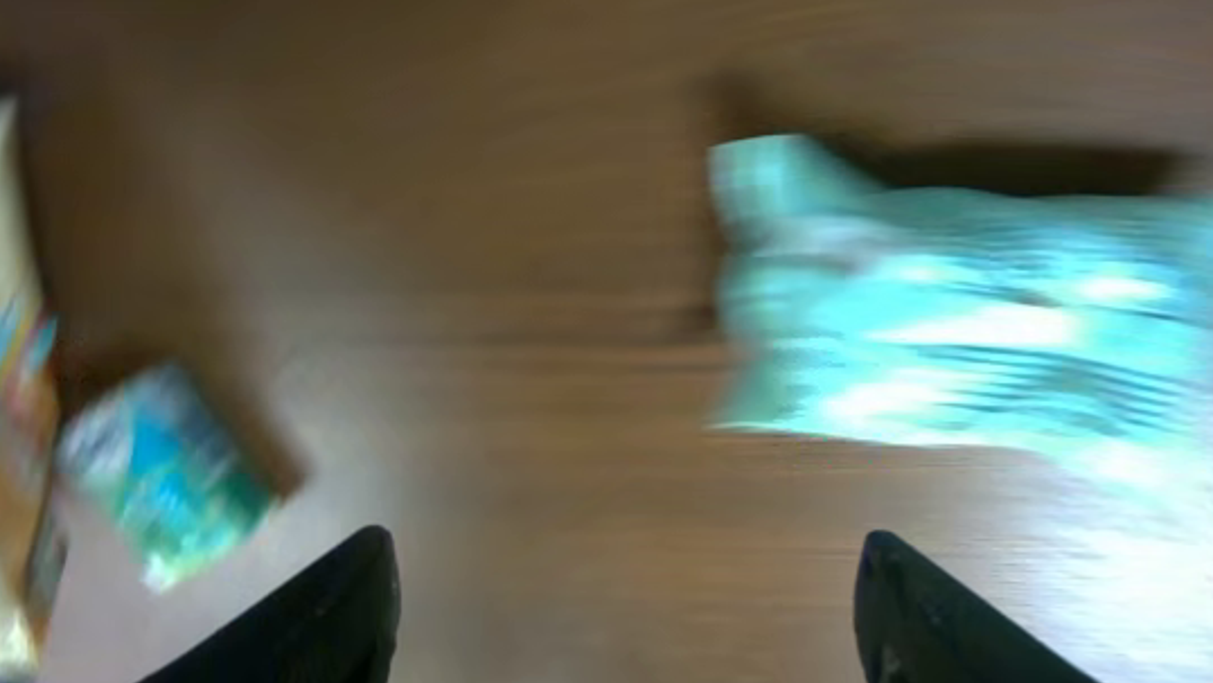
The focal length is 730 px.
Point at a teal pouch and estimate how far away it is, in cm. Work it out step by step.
Pixel: (957, 316)
Edge pixels: (978, 445), (1010, 197)
Apparent size = sqrt((1010 - 978)^2 + (445 - 197)^2) = 250 px
Physical size: about 7.3 cm
Distance from the camera = focal length * physical size / apparent size = 730 * 7.3 / 250 = 21.3 cm
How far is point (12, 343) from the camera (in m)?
0.280
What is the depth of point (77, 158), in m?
0.278
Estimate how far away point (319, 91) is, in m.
0.245
